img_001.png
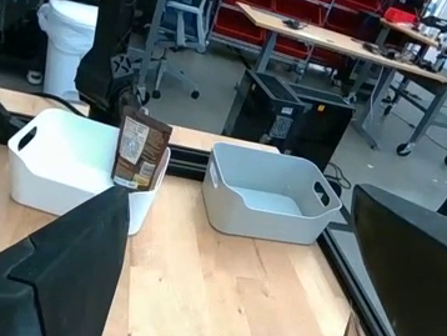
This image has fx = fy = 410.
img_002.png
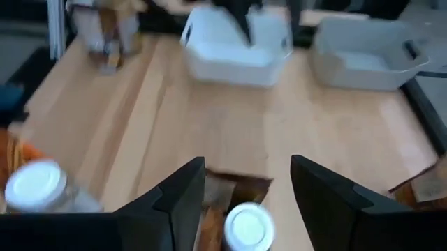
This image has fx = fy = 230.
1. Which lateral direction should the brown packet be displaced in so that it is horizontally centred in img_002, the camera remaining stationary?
Left.
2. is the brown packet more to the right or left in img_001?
Left.
